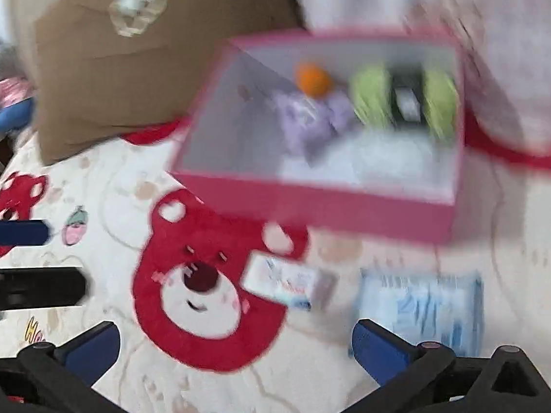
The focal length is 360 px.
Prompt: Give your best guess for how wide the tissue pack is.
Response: approx. 4.4 centimeters

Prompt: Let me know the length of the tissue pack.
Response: approx. 9.6 centimeters

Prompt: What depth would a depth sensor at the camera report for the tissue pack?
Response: approx. 36.5 centimeters

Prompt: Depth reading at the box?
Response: approx. 32.1 centimeters

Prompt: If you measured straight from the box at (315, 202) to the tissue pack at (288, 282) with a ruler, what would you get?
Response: approx. 9.1 centimeters

